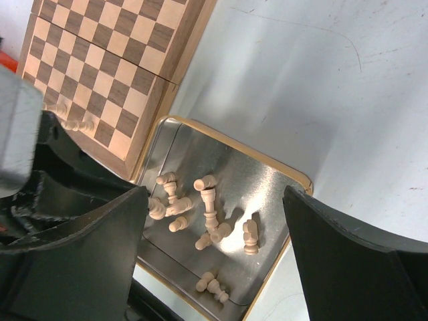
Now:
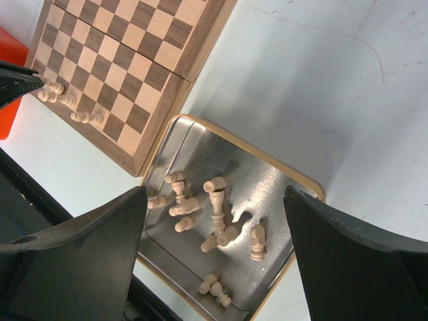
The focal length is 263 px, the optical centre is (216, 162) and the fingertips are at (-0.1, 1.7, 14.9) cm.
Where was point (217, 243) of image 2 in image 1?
[211, 240]
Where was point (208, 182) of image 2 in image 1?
[198, 180]
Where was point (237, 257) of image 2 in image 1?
[231, 253]
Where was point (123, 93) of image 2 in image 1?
[111, 99]
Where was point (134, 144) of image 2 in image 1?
[125, 148]
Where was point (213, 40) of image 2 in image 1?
[195, 42]
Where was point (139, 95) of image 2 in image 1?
[127, 100]
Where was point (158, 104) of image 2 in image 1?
[145, 108]
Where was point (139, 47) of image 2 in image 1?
[124, 54]
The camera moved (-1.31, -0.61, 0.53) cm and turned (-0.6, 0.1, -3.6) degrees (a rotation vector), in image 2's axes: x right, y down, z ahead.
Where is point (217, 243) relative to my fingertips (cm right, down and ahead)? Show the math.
Same point in image 1: (211, 240)
Lens distortion: small
Corrected for the turn = (211, 240) rotated by (0.6, -0.1, 3.6) degrees = (206, 237)
Shift in x = 206 - 217 = -11 px
Pixels from centre = 206 - 216 = -10 px
Depth = (focal length * move right - pixels from centre * move ahead) / shift = (263 * (-1.31) - (-10) * 0.53) / (-11) = (-344.53 - (-5.3)) / (-11) = -339.23 / (-11) = 30.8 cm
Right of the camera = (x - centre x) * depth / focal length = (217 - 216) * 30.8 / 263 = 0.1 cm
Down from the camera = (y - centre y) * depth / focal length = (243 - 162) * 30.8 / 263 = 9.5 cm
From the fingertips = (right, down, depth) - fingertips = (0.1, 9.5, 30.8) - (-0.1, 1.7, 14.9) = (0.2, 7.8, 15.9) cm
Between the fingers? no
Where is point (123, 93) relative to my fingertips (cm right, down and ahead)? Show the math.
Same point in image 1: (111, 99)
Lens distortion: small
Corrected for the turn = (111, 99) rotated by (0.6, -0.1, 3.6) degrees = (114, 90)
Shift in x = 114 - 123 = -9 px, too small to triangulate
Depth ~ 34.6 cm
Right of the camera ~ -12.4 cm
Down from the camera ~ -9.1 cm
From the fingertips = (right, down, depth) - fingertips = (-12.4, -9.1, 34.6) - (-0.1, 1.7, 14.9) = (-12.3, -10.8, 19.7) cm
Between the fingers? no
